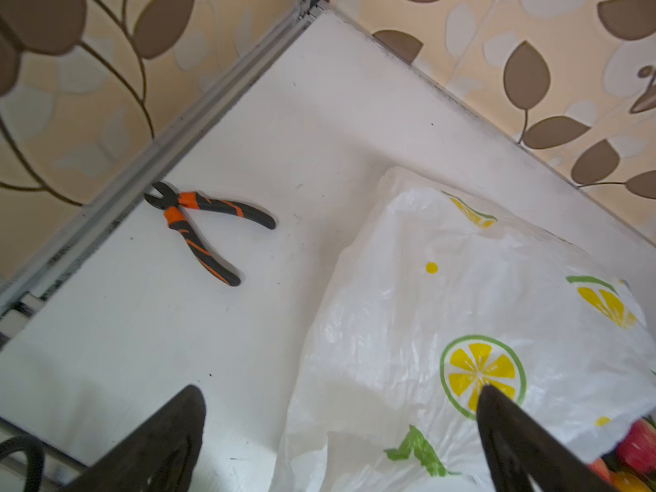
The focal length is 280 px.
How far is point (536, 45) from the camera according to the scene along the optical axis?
0.431m

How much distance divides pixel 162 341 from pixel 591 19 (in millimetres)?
699

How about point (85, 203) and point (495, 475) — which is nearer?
point (495, 475)

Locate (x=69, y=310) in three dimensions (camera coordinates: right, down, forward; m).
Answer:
(-0.272, 0.064, 0.303)

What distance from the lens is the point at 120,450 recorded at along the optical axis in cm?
6.4

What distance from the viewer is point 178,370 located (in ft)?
1.005

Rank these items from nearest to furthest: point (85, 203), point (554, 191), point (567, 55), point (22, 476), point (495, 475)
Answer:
point (495, 475) < point (22, 476) < point (85, 203) < point (567, 55) < point (554, 191)

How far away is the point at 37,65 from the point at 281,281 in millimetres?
276

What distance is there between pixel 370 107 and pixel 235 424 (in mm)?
472

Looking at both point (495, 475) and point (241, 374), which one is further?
point (241, 374)

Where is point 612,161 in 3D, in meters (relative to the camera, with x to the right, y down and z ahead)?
(0.550, -0.152, 0.501)

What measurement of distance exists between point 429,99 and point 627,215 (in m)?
0.500

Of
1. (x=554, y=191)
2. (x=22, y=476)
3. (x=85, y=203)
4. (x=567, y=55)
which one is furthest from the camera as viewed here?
(x=554, y=191)

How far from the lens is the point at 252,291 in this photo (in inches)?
13.59

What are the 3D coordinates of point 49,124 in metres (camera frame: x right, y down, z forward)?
(-0.251, -0.103, 0.260)

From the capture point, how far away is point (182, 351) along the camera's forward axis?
312 millimetres

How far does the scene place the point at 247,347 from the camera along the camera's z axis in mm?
326

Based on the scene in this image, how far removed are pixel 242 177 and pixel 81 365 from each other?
0.853 ft

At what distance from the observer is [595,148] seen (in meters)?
0.499

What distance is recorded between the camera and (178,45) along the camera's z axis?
0.337m

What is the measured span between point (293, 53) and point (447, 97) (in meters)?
0.296

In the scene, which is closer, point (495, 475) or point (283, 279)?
point (495, 475)

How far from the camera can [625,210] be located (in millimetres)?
553
